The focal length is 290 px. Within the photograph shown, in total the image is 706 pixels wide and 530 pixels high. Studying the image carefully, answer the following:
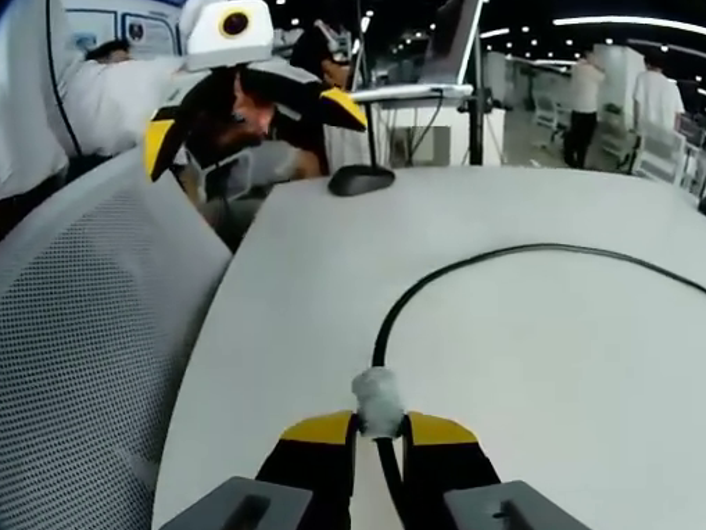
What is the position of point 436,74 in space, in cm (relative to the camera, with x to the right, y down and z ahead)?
(17.0, -40.5, 51.1)

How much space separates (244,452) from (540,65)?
225.19 inches

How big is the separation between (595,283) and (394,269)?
19.9 cm

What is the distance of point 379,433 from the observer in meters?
0.10

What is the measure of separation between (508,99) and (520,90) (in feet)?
0.99

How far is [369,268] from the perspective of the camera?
267 mm

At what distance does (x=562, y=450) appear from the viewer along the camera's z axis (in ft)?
0.35

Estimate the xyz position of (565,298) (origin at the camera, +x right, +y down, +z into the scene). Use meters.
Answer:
(0.179, 0.028, 0.201)

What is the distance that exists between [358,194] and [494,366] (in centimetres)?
31.0

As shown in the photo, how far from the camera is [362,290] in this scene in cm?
24.3

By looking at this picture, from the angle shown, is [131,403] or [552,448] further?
[131,403]

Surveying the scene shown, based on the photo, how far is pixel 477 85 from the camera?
0.48 meters

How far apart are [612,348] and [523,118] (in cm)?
520.6

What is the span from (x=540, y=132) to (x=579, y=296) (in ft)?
14.11

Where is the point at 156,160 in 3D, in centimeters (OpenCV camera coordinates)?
(-11.7, -6.2, 13.8)

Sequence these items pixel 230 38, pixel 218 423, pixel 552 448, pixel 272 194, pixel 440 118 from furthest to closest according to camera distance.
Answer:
pixel 440 118 > pixel 272 194 > pixel 230 38 > pixel 218 423 > pixel 552 448

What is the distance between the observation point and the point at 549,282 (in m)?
0.22

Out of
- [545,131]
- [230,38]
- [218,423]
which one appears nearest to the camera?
[218,423]

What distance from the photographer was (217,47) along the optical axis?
0.17 meters

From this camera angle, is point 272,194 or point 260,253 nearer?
point 260,253

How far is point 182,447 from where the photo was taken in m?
0.14

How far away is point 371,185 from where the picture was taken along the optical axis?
41.0cm

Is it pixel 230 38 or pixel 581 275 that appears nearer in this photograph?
pixel 230 38
